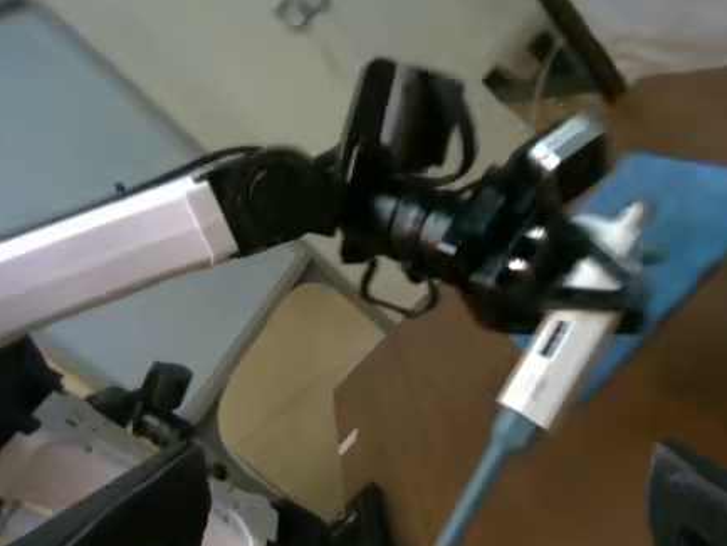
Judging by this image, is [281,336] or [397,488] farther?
[281,336]

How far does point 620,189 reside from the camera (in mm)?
726

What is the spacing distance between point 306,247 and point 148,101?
0.606 m

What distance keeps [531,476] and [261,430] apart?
967mm

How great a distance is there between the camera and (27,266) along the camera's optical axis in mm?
339

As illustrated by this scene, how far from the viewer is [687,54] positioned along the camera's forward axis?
787 mm

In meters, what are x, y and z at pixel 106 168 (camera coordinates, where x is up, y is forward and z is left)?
(0.256, 1.427, 0.625)

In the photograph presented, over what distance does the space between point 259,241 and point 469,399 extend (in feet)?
1.364

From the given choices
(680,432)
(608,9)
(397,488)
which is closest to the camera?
(680,432)

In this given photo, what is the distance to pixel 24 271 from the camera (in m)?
0.339

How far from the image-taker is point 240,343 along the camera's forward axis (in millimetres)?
1388

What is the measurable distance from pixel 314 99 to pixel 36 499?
154.2 centimetres

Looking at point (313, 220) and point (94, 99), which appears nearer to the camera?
point (313, 220)

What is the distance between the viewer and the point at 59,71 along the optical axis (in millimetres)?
1464

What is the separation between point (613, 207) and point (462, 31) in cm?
126.4

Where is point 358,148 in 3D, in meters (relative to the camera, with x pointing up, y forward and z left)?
(0.077, 0.343, 0.002)

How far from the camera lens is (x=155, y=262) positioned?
346 millimetres

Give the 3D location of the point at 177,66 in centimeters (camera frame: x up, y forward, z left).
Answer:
(60.4, 167.5, 53.8)

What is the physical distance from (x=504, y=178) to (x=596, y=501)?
0.295 metres

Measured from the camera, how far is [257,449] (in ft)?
4.416

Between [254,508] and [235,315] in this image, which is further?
[235,315]

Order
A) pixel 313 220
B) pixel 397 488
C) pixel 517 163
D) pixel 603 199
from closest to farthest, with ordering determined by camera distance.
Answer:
pixel 517 163 → pixel 313 220 → pixel 397 488 → pixel 603 199

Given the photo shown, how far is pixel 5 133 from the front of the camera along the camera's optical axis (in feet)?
4.320
